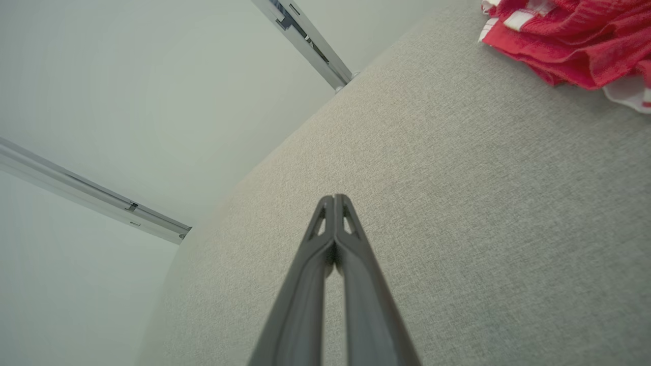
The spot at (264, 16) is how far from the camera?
roughly 68.5 cm

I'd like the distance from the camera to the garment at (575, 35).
roughly 14.9 cm

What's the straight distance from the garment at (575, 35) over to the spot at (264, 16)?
roughly 72.8 cm

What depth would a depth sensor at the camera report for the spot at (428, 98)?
roughly 27.0 cm

